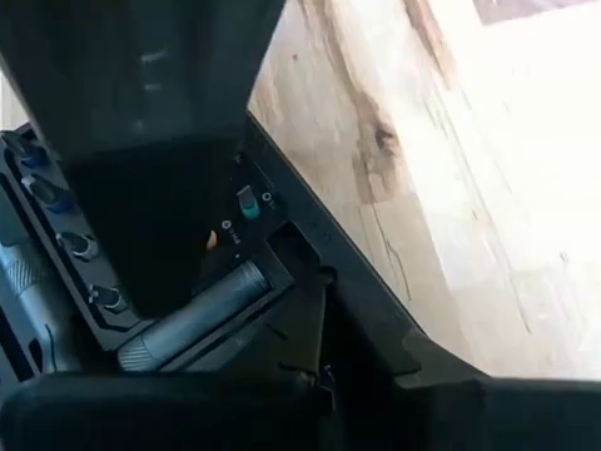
Input: If I'm looking through this camera, how far away is the spot at pixel (x=303, y=194)? Report lengths in inches. Leave out the unit.
Output: 4.4
Input: Compare the spot at pixel (x=35, y=219) with the spot at pixel (x=515, y=316): which one is closer to the camera?
Output: spot at pixel (x=35, y=219)
Input: the spot at pixel (x=473, y=232) vs the spot at pixel (x=18, y=216), which is further away
Output: spot at pixel (x=473, y=232)
Input: Which has the larger depth value, the spot at pixel (x=66, y=427) or the spot at pixel (x=597, y=138)?
Output: spot at pixel (x=597, y=138)
